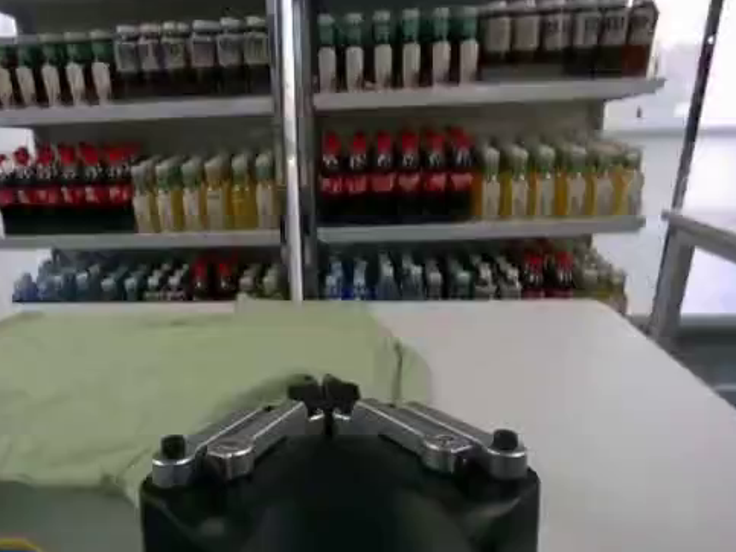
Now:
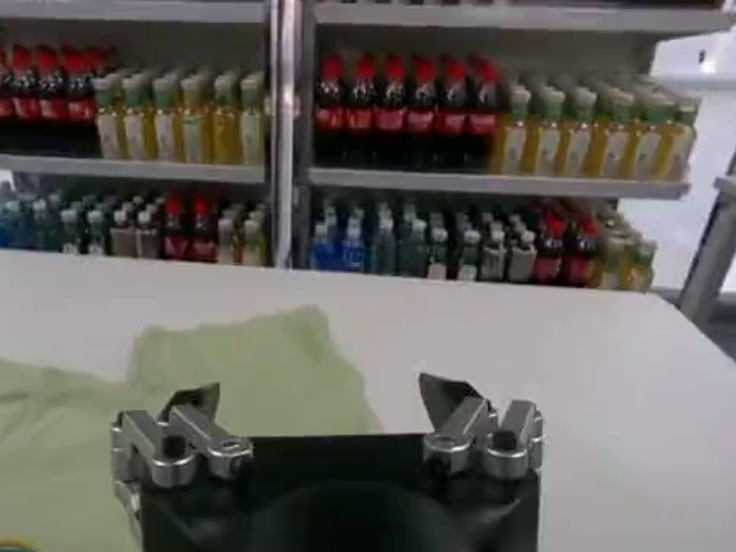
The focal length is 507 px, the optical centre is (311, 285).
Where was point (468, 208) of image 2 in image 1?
[459, 253]
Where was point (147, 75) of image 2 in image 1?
[174, 161]
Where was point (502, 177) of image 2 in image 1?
[484, 224]
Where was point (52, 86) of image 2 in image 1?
[95, 175]
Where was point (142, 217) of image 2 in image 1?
[172, 281]
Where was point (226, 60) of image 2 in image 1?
[239, 145]
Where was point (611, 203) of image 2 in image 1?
[585, 241]
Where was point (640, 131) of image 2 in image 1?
[596, 177]
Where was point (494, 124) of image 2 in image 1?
[472, 180]
